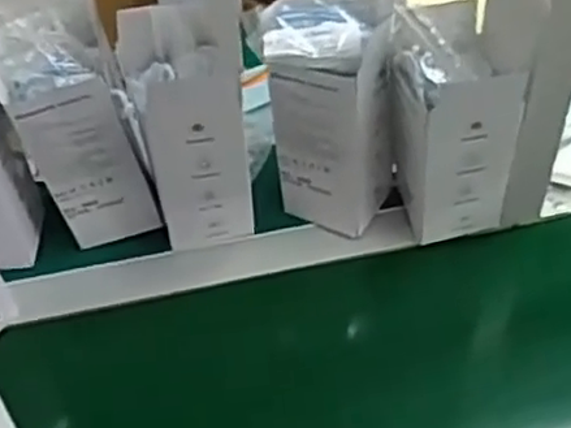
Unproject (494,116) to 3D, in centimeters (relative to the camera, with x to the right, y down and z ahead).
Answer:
(14.9, -6.9, 59.8)

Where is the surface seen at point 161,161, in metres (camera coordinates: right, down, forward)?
(-0.091, -0.038, 0.633)

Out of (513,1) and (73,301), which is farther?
(73,301)

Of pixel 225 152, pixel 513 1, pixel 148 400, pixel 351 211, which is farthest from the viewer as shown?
pixel 148 400

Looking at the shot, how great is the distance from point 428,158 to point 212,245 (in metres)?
0.204

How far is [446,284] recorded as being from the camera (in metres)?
0.811

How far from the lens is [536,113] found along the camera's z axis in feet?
2.055

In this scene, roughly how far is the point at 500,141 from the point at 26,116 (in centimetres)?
34.0

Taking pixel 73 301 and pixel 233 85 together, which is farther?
pixel 73 301

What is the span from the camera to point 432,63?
585 millimetres

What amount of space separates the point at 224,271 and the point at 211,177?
12.5 centimetres

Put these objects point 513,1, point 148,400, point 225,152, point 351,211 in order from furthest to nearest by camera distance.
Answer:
1. point 148,400
2. point 351,211
3. point 225,152
4. point 513,1

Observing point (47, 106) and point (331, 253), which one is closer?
point (47, 106)

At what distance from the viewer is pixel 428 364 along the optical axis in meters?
0.873

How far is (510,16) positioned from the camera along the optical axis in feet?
1.860

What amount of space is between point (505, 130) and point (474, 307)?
0.271 meters

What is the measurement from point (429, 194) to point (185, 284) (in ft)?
0.767

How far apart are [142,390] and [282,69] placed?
0.381m

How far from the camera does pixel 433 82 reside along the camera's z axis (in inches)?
22.92

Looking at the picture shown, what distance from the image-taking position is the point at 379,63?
62.6cm

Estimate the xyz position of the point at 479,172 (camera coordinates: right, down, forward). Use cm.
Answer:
(15.1, -3.2, 65.3)

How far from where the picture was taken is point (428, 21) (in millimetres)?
589

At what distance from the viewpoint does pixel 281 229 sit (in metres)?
0.743
